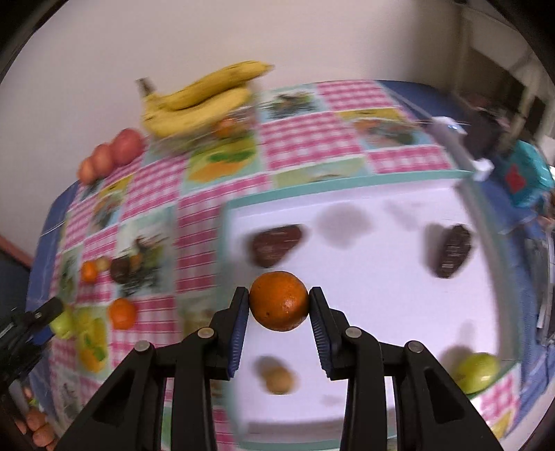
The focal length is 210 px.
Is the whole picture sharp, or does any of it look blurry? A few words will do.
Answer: Blurry and doubled in places
Depth of point x=397, y=103 from the viewer? Roughly is fine.
Answer: 287 millimetres
Please estimate how far point x=370, y=316 lies from the white tray at x=382, y=295. Roughly is fine.
Answer: 21 millimetres
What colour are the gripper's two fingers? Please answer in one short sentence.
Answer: The gripper's fingers are black.
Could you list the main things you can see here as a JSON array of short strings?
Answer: ["black gripper fingers", "round orange fruit", "white tray with a pale green rim", "bananas", "dark oval fruits", "checked tablecloth with fruit pictures"]
So how far away from us is point x=110, y=248 in this picture? Roughly is fine.
Answer: 261 millimetres
